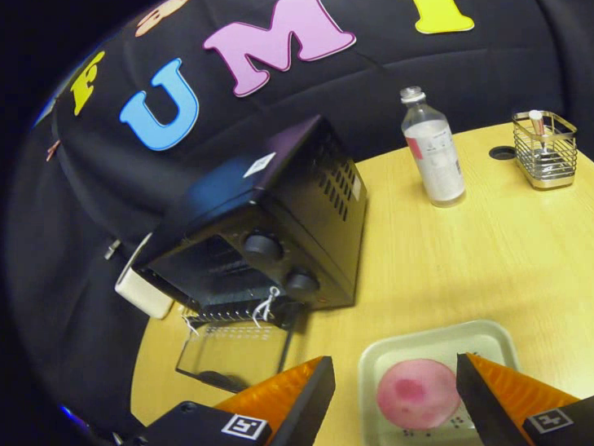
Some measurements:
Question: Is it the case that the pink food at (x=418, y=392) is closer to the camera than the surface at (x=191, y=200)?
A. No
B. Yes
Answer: B

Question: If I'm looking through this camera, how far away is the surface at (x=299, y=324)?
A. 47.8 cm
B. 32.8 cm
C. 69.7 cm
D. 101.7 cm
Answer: B

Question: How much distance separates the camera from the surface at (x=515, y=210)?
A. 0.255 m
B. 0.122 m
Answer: A

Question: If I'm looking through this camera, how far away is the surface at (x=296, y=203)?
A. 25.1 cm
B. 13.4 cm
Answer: A

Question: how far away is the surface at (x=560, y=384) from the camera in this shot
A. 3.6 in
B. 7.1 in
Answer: A

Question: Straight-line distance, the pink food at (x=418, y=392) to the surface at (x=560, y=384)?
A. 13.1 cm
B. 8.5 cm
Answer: A

